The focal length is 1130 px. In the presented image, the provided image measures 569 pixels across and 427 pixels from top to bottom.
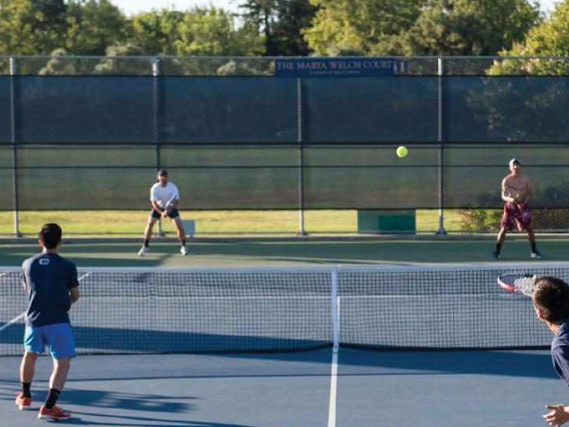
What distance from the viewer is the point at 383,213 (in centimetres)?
2195

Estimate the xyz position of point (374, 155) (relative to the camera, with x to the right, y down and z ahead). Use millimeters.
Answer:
(1655, -1076, 20873)

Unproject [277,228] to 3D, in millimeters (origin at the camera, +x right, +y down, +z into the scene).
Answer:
(-208, 454, 33421)

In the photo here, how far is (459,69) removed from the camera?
4411 centimetres

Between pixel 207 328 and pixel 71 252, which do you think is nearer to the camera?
pixel 207 328

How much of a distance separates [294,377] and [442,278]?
6262mm

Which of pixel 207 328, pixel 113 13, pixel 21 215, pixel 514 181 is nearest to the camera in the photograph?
pixel 207 328

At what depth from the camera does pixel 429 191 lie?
20865 mm

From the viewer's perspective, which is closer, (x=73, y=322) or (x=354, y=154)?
(x=73, y=322)

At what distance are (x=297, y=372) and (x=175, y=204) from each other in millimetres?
8823

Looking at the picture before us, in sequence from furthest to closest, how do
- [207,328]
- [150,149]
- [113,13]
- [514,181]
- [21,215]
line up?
1. [113,13]
2. [21,215]
3. [150,149]
4. [514,181]
5. [207,328]

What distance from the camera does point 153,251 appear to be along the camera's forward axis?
20352 mm

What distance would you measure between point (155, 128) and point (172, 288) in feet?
20.1

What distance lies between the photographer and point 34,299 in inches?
355

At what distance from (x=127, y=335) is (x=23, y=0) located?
51674mm

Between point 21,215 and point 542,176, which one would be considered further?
point 21,215

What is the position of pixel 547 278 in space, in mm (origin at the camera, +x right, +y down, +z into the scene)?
(1321, 329, 5655)

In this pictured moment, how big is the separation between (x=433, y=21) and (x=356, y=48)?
14265mm

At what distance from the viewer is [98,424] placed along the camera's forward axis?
8970mm

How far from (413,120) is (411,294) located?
22.1 feet

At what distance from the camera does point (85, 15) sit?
76037 mm

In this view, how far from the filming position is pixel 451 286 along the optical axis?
612 inches

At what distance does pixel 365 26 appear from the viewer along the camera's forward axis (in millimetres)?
69831
